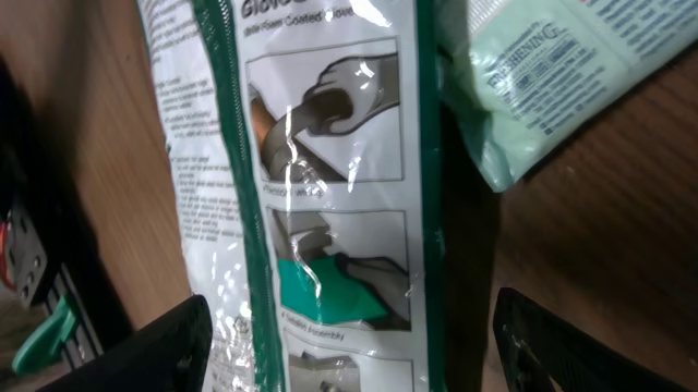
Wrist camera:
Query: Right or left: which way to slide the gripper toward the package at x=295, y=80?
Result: left
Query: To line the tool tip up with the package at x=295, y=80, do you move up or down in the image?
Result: up
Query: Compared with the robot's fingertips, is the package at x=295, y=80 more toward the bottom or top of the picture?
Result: top
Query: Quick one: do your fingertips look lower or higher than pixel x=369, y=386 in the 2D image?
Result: higher
